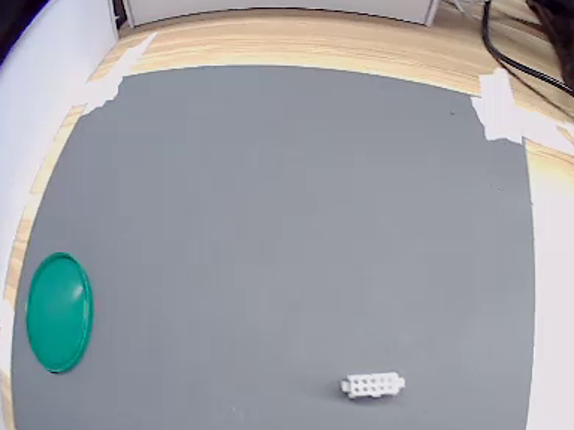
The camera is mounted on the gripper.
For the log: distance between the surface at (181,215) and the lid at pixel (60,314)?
Approximately 12.1 centimetres
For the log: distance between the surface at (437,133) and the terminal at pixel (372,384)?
Approximately 17.6 centimetres
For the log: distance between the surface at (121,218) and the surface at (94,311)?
Approximately 6.7 centimetres
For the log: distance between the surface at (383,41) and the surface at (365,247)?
Approximately 19.7 centimetres
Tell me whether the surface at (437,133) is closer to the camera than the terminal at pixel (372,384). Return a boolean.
False
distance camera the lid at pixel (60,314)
Approximately 23.8 centimetres
